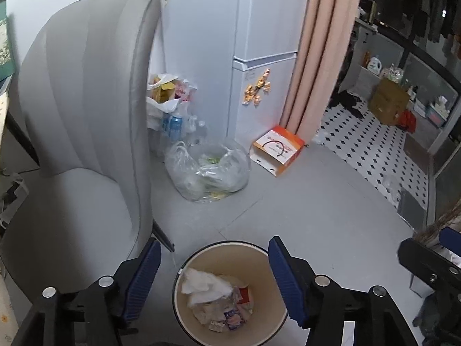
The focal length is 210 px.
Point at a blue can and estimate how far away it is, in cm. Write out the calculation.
Position in the image: (176, 122)
Edges: (174, 142), (176, 116)
Apparent size = √((176 - 174)² + (142 - 116)²) = 26 px
Actual size ≈ 11.5 cm
Depth = focal length × actual size / apparent size = 210 × 11.5 / 26 = 92.9 cm
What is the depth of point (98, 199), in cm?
47.2
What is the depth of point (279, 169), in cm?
106.8
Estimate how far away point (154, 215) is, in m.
0.941
